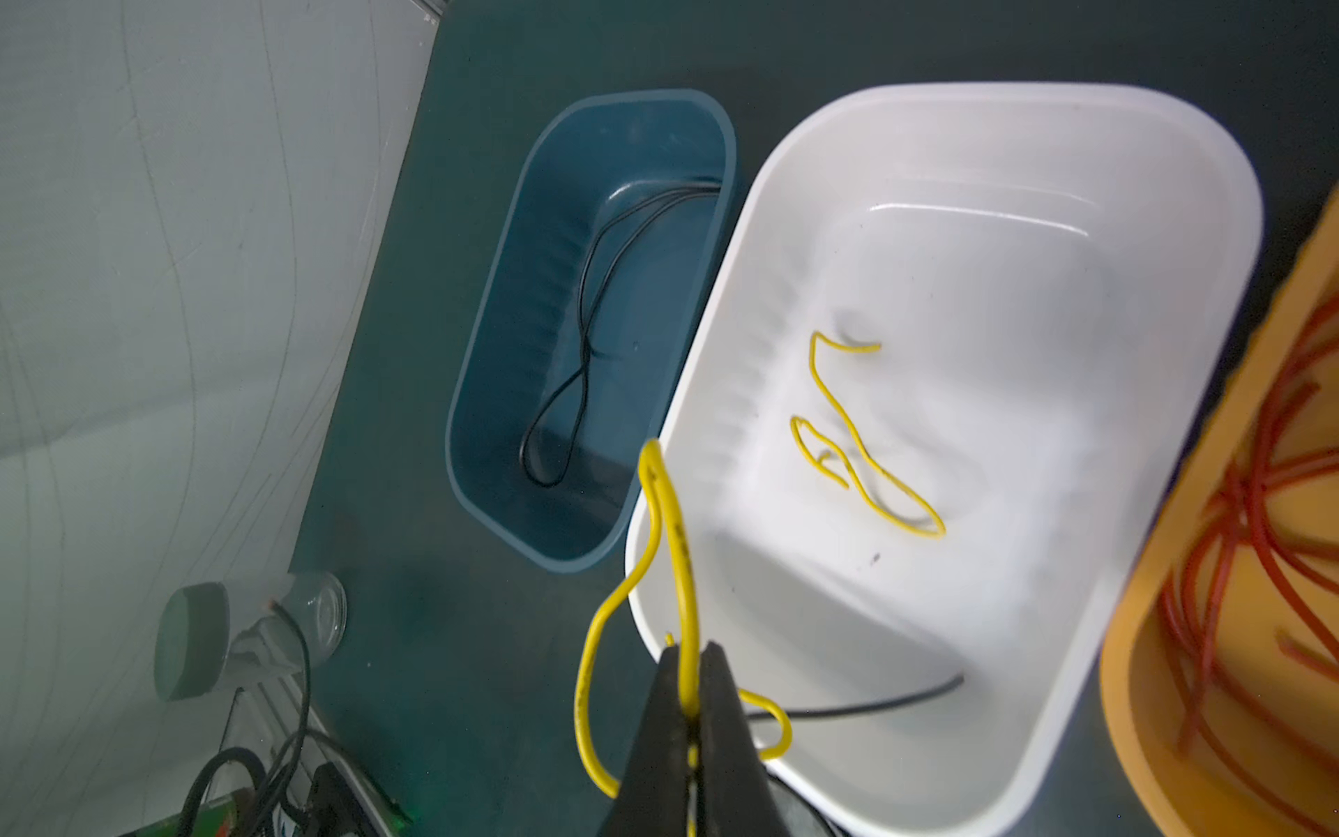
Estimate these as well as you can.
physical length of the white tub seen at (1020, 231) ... 0.24 m
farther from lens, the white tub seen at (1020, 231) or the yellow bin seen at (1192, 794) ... the white tub
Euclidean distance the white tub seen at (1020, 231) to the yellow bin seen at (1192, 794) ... 0.19 m
